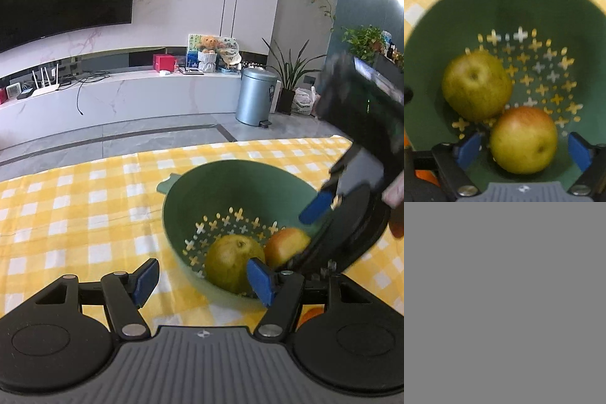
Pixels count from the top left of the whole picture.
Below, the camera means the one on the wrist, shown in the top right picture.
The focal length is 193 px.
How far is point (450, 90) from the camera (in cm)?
14.8
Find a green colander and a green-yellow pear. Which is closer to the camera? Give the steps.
Green colander: pixel (604, 50), depth ≈ 17.2 cm
Green-yellow pear: pixel (476, 85), depth ≈ 14.4 cm
Depths: 14.4 < 17.2
Closer to the camera: green-yellow pear
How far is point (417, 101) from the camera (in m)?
0.14
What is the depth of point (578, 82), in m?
0.21
